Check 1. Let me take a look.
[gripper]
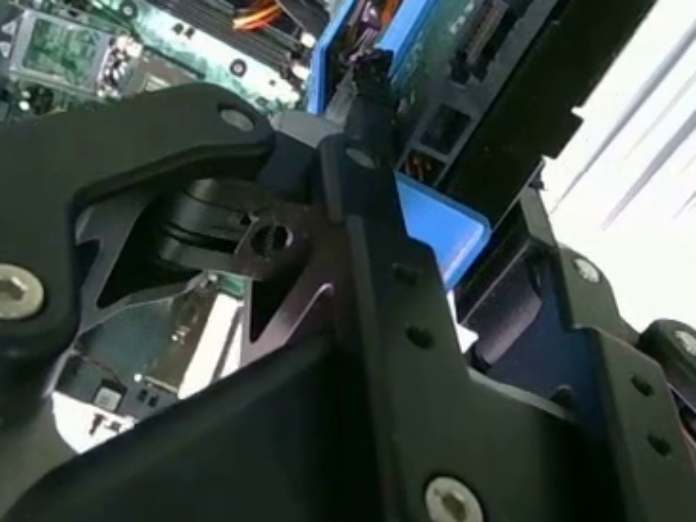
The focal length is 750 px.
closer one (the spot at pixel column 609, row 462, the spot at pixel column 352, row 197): The spot at pixel column 609, row 462.
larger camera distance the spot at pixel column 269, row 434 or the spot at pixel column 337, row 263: The spot at pixel column 337, row 263.
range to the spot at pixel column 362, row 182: 11.0cm.
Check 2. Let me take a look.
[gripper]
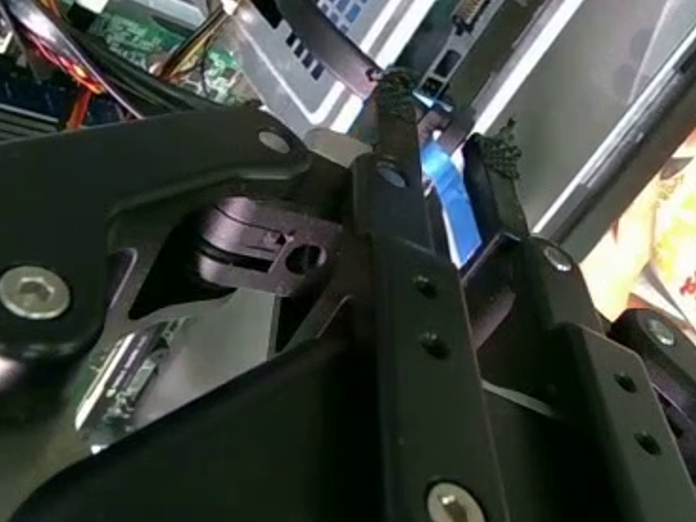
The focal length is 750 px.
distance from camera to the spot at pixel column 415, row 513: 6.4cm.
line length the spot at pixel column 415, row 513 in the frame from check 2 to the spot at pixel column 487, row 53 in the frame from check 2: 16.0cm.
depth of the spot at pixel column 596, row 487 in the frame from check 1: 8.2cm.
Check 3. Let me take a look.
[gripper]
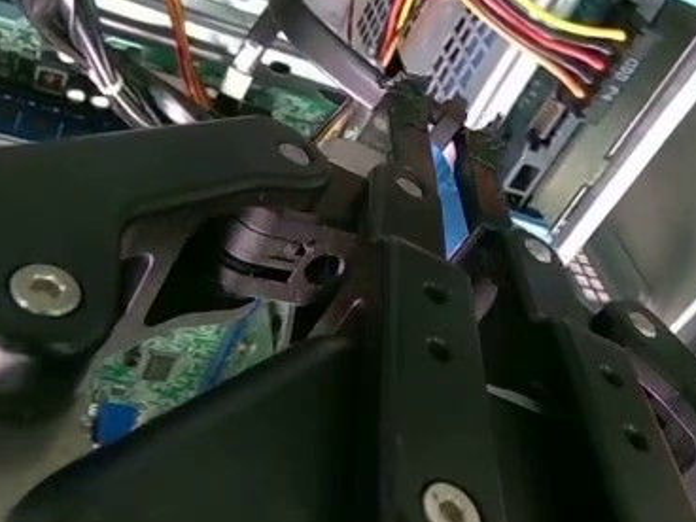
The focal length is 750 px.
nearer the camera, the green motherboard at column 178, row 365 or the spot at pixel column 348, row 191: The spot at pixel column 348, row 191.
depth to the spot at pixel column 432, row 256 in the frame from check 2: 9.9cm.
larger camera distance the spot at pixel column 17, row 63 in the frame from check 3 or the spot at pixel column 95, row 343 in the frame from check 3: The spot at pixel column 17, row 63 in the frame from check 3.
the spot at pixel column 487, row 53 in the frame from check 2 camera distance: 20.0cm.
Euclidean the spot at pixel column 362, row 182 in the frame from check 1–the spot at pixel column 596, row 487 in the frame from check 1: 5.2cm.
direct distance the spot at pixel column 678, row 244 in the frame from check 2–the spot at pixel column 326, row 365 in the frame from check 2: 68.4cm.
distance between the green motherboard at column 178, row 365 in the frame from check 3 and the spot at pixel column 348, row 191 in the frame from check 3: 32.2cm.
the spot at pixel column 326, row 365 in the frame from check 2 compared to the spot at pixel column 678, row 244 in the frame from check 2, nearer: The spot at pixel column 326, row 365 in the frame from check 2.
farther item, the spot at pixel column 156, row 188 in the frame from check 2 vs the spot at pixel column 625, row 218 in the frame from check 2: The spot at pixel column 625, row 218 in the frame from check 2.
